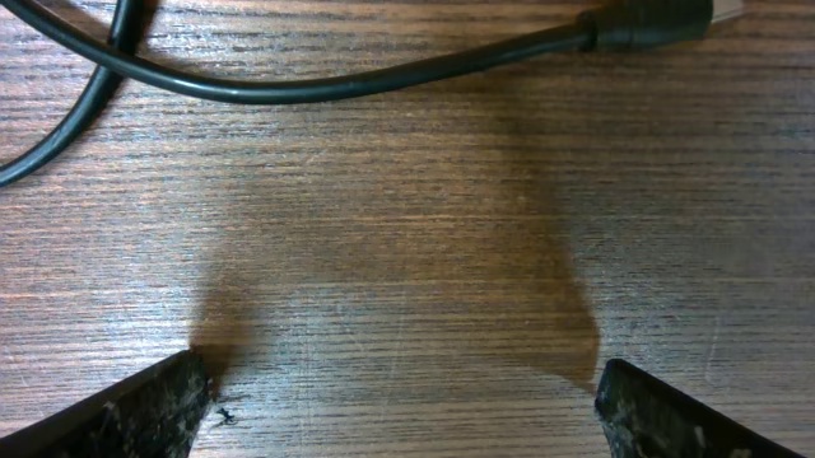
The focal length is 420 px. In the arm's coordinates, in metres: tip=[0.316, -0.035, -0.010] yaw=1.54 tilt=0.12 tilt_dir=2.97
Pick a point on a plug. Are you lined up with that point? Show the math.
Plug: pixel (632, 24)
Where the gripper would land: (404, 365)
Gap right in the image ≈ 0.039 m
Gap up in the image ≈ 0.074 m
Image right, in the arm's axes = (cos(yaw), sin(yaw)) = (cos(1.54), sin(1.54)) = (0.031, 1.000)
Image up, in the arm's axes = (-sin(yaw), cos(yaw)) = (-1.000, 0.031)
Move = gap right * image right + gap up * image up = 0.039 * (0.031, 1.000) + 0.074 * (-1.000, 0.031) = (-0.073, 0.041) m
New position = tip + move = (0.316, -0.035) + (-0.073, 0.041) = (0.243, 0.006) m
Length of the move = sqrt((-0.073)^2 + 0.041^2) = 0.084 m
Lined up (within 0.02 m)? 0.084 >= 0.02, so no
